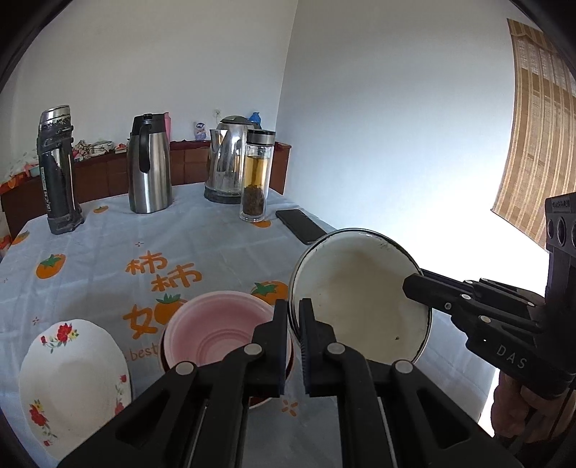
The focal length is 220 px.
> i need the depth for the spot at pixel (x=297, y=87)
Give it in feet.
6.7ft
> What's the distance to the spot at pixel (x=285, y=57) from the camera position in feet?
6.7ft
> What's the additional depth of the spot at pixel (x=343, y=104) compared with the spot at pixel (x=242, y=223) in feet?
3.6ft
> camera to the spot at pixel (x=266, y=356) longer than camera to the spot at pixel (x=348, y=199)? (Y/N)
N
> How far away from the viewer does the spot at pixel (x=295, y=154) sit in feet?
7.8ft
